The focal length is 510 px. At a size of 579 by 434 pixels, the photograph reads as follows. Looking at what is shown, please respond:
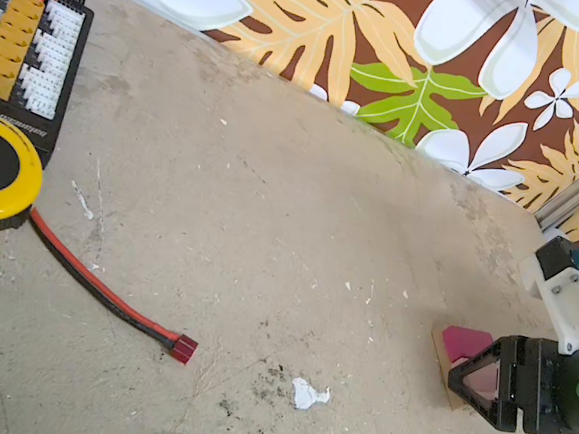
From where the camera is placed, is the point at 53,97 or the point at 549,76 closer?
the point at 53,97

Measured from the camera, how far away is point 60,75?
37.5 cm

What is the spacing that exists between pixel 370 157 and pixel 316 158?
0.094m

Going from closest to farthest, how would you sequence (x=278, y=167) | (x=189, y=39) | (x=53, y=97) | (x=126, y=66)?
1. (x=53, y=97)
2. (x=126, y=66)
3. (x=278, y=167)
4. (x=189, y=39)

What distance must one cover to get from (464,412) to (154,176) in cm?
30.6

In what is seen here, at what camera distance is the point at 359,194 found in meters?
0.526

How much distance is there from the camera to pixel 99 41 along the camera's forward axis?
1.450ft

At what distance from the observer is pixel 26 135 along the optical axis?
0.334 metres

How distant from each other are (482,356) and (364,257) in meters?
0.142

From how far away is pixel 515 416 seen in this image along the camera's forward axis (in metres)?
0.339

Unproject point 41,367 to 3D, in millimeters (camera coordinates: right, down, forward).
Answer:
(-112, 69, 279)

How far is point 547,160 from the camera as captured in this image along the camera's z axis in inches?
30.29

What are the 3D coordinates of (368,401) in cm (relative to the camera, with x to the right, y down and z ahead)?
(5.9, 12.9, 37.1)

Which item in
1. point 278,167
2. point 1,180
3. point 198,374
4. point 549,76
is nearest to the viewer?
point 1,180

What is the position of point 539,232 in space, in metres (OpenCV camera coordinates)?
(0.417, 0.022, 0.783)

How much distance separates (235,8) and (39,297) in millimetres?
348

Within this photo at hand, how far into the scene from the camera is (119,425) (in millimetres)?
279

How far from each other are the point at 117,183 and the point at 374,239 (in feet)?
0.746

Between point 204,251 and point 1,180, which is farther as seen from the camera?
point 204,251

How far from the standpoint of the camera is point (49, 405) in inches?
10.63

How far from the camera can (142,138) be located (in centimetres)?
40.5

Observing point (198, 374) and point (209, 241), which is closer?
point (198, 374)

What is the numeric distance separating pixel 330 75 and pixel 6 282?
1.355ft
